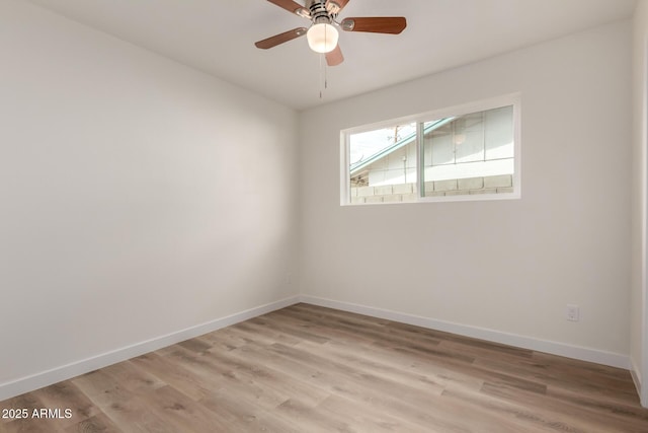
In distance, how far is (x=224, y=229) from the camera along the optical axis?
330cm

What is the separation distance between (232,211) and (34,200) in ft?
5.28

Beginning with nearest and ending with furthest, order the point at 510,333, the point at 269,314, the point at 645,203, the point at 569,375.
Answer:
1. the point at 645,203
2. the point at 569,375
3. the point at 510,333
4. the point at 269,314

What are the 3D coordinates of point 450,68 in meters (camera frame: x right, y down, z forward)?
(1.22, -1.43, 3.02)

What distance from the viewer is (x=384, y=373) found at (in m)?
2.27

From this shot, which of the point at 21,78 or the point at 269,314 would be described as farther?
the point at 269,314

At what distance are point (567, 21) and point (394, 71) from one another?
1.35 metres

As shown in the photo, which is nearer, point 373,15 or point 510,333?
point 373,15

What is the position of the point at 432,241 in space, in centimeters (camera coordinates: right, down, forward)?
(110, 26, 316)

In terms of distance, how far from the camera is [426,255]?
126 inches

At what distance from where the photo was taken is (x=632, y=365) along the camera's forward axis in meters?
2.19

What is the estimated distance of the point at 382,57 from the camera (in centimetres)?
281

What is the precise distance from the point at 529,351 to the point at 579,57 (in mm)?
2389

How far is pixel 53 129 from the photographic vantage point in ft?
7.12

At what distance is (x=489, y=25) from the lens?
2.35 m

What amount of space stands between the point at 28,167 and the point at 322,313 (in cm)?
296

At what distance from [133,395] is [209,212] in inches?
65.5

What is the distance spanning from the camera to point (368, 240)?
3.64m

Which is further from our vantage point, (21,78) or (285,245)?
(285,245)

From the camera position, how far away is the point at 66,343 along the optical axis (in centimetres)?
222

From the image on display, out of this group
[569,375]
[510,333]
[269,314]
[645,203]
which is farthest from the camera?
[269,314]

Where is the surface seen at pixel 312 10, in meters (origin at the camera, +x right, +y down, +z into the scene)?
(-0.07, -1.27, 1.93)

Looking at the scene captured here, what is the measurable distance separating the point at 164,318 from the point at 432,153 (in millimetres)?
3064
